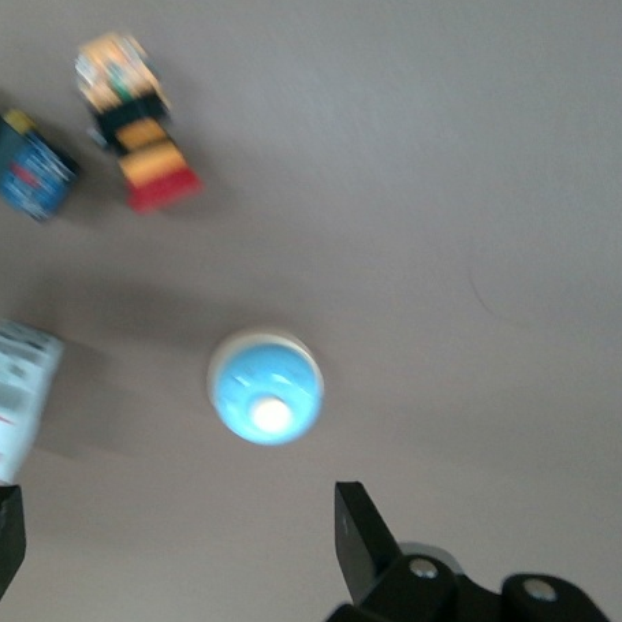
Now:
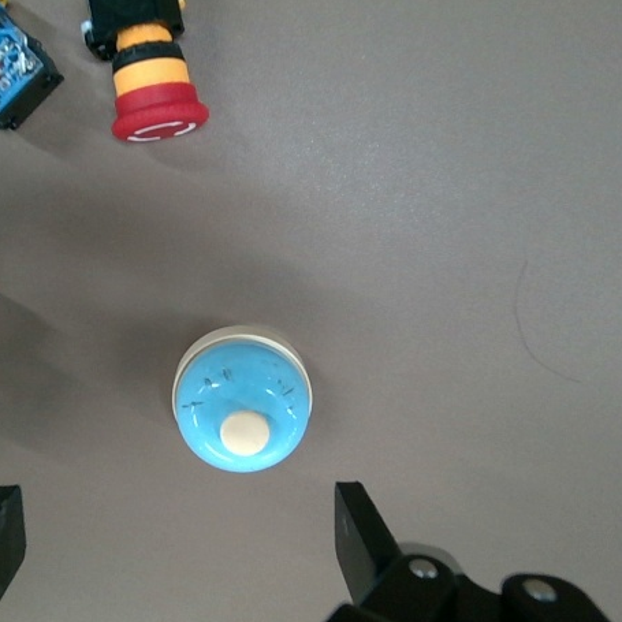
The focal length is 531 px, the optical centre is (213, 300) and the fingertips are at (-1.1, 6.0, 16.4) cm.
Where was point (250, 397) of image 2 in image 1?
[271, 388]
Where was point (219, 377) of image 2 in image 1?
[244, 377]
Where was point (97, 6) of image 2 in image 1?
[104, 122]
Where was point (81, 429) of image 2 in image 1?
[146, 430]
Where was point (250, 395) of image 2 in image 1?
[271, 386]
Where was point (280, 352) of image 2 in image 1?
[288, 346]
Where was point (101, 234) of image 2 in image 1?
[135, 280]
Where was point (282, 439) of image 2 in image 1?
[303, 413]
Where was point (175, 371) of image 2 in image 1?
[210, 374]
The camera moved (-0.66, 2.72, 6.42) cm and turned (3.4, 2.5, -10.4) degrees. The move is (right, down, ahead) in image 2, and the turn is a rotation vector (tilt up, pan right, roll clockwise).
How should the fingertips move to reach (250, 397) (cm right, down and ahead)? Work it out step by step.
Match in image 1: (271, 388)
Lens distortion: small
Without the rotation = (271, 388) rotated by (-3.4, -2.5, 10.4) degrees = (229, 427)
Parallax in y = 427 - 397 = 30 px
Pixels from centre = 427 - 300 = 127 px
Depth = (focal length · move down - pixels from centre · move ahead) / parallax = (531 · 2.72 - 127 · 6.42) / 30 = (1444.32 - 815.34) / 30 = 628.98 / 30 = 21.0 cm
Right of the camera = (x - centre x) · depth / focal length = (250 - 213) · 21.0 / 531 = 1.5 cm
Down from the camera = (y - centre y) · depth / focal length = (397 - 300) · 21.0 / 531 = 3.8 cm
From the fingertips = (right, down, depth) - fingertips = (1.5, 3.8, 21.0) - (-1.1, 6.0, 16.4) = (2.6, -2.2, 4.6) cm
Between the fingers? no
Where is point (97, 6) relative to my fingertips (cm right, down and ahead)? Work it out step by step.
Match in image 1: (104, 122)
Lens distortion: small
Without the rotation = (104, 122) rotated by (-3.4, -2.5, 10.4) degrees = (113, 136)
Parallax in y = 136 - 6 = 130 px
Pixels from centre = 136 - 300 = -164 px
Depth = (focal length · move down - pixels from centre · move ahead) / parallax = (531 · 2.72 - (-164) · 6.42) / 130 = (1444.32 - (-1052.88)) / 130 = 2497.2 / 130 = 19.2 cm
Right of the camera ≈ -4.2 cm
Down from the camera ≈ -10.8 cm
From the fingertips = (right, down, depth) - fingertips = (-4.2, -10.8, 19.2) - (-1.1, 6.0, 16.4) = (-3.1, -16.8, 2.8) cm
Between the fingers? no
